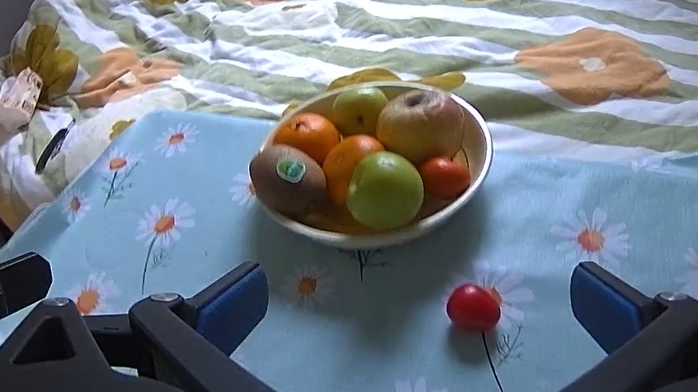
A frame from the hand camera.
Query: If you listed the objects in the order a Hebrew reader scans a line, which comes first, the russet apple at column 421, row 126 or the kiwi?
Result: the russet apple
Query: An arrow in the image starts at the kiwi and ends at the russet apple at column 421, row 126. Ignoring vertical movement, which way does it point, right or left?
Result: right
